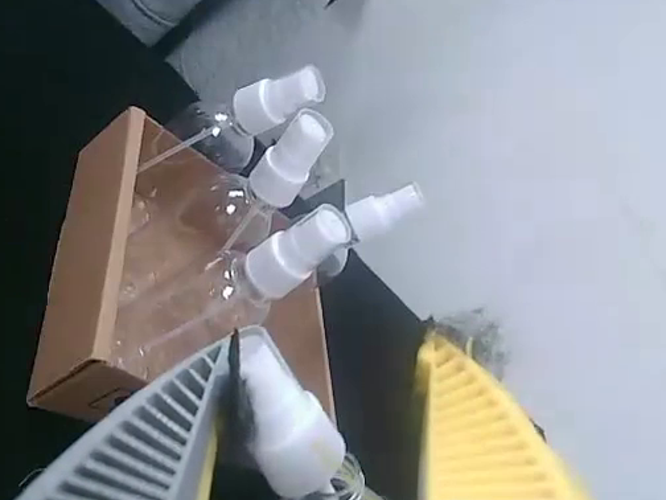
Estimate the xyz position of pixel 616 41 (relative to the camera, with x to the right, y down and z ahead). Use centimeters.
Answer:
(52.9, -38.9, 115.3)

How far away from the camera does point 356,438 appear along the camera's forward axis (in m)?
0.430

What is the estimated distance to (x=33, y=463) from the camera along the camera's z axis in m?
0.239

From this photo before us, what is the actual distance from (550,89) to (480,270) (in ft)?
1.266

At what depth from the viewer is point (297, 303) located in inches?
16.05

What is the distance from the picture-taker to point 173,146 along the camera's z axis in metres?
0.311

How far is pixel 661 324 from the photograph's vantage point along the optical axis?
2.995 ft

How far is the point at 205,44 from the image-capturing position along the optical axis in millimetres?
693

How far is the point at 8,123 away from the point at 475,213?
0.970m

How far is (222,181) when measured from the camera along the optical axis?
0.974ft

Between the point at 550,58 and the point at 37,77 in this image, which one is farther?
the point at 550,58

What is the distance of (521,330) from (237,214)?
0.852 metres

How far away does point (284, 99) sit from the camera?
27.6 centimetres

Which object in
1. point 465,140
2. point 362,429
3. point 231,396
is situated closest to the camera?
point 231,396

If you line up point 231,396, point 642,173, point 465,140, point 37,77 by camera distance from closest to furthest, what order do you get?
point 231,396 → point 37,77 → point 642,173 → point 465,140

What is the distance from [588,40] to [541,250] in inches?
17.42

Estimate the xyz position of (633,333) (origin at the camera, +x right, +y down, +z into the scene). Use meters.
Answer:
(0.455, 0.127, 0.931)

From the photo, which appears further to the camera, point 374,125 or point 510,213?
point 374,125

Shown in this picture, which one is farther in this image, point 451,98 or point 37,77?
point 451,98

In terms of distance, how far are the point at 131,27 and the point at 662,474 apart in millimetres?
889

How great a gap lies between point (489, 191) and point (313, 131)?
973 millimetres

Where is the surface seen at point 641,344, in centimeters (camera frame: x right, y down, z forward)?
(46.1, 14.2, 91.9)

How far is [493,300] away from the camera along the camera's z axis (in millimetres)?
1085
